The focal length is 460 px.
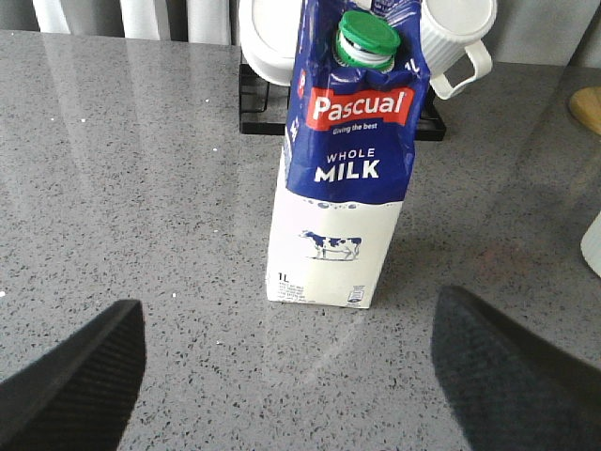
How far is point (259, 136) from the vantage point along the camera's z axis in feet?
1.565

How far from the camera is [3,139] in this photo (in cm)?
43.2

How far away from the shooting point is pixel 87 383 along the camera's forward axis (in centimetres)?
7.7

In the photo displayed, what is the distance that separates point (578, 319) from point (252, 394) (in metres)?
0.246

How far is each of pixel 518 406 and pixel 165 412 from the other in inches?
9.34

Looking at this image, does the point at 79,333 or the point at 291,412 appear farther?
the point at 291,412

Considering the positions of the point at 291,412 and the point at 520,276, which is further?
the point at 520,276

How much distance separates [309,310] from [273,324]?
0.091 feet

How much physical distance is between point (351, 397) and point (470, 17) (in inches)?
12.64

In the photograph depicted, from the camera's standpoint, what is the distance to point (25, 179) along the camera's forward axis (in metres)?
0.394

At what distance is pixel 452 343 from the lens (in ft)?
0.320

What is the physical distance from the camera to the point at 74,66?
54.3 centimetres

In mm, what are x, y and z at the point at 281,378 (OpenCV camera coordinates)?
(-12, 108, 287)

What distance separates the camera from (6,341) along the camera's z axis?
0.288 metres

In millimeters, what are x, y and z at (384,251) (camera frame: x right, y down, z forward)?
(52, 29, 286)

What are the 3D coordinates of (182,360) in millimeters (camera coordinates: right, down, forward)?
(-74, 97, 289)

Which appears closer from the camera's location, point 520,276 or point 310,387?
point 310,387

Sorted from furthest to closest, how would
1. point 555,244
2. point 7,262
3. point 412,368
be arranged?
point 555,244 → point 7,262 → point 412,368

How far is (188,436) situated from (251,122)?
302 millimetres

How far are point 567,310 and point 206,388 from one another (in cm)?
26.9

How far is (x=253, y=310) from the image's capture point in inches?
12.62

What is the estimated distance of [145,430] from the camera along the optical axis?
0.257 metres

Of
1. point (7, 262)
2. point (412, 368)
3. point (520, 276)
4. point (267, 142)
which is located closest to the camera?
point (412, 368)
